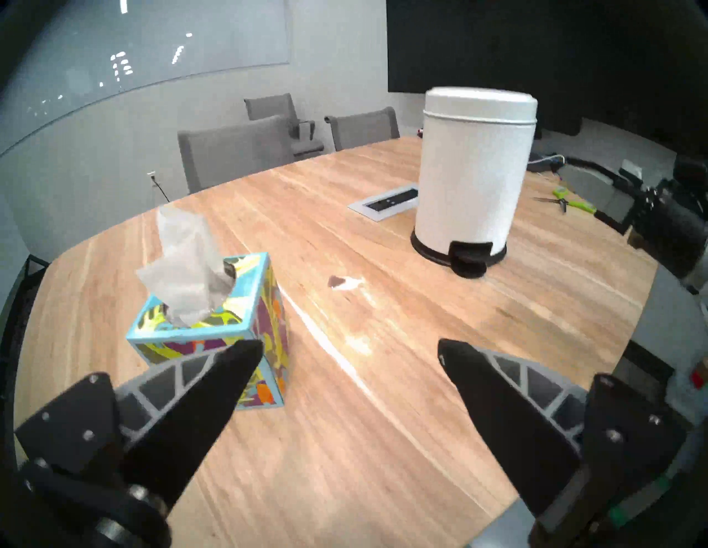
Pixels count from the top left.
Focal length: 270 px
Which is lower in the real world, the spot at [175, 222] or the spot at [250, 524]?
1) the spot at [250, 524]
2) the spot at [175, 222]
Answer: 1)
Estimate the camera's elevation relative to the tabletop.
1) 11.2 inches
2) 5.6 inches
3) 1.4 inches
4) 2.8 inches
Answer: 1)
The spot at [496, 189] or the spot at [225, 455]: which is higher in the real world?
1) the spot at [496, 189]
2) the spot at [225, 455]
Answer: 1)
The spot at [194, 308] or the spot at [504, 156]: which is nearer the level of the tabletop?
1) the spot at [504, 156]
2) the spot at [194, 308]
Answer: 2)
